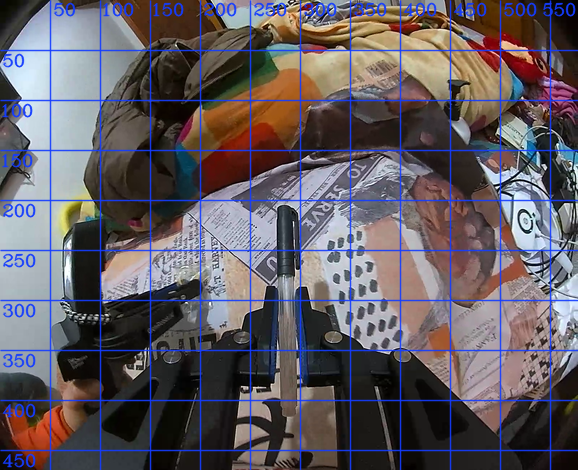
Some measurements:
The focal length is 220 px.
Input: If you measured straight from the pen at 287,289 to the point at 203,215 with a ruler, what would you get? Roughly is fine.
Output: 222 millimetres
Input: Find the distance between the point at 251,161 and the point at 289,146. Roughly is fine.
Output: 66 millimetres
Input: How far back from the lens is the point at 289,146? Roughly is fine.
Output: 322 millimetres
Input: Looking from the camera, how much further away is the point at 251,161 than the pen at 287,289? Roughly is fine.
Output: 214 millimetres
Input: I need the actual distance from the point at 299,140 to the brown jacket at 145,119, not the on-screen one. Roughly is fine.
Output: 252 millimetres
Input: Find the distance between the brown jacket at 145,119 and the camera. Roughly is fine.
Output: 269 millimetres
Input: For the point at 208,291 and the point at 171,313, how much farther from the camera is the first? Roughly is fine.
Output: 96 millimetres
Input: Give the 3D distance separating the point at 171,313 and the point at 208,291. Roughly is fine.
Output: 96 millimetres
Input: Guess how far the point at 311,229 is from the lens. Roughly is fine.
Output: 235 millimetres
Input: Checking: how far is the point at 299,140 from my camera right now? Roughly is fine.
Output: 314 millimetres
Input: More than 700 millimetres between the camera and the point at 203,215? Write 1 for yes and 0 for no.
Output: 0
